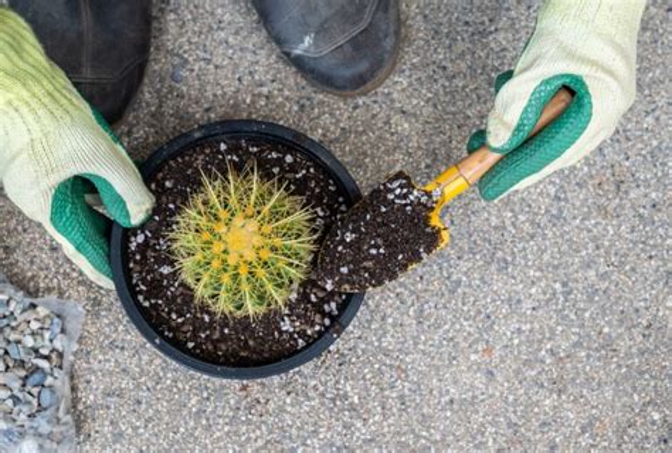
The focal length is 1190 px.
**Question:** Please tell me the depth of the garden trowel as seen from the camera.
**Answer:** 79.2 cm

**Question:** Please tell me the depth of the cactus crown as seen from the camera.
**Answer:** 73.3 cm

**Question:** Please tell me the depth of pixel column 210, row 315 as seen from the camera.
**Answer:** 84.2 cm

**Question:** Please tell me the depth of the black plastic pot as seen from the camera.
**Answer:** 83.5 cm

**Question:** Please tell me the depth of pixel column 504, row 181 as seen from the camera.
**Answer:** 80.1 cm

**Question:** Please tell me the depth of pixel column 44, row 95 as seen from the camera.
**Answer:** 77.8 cm

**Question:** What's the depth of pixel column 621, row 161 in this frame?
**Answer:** 92.4 cm

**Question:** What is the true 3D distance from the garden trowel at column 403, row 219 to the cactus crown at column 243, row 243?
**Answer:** 11.9 cm

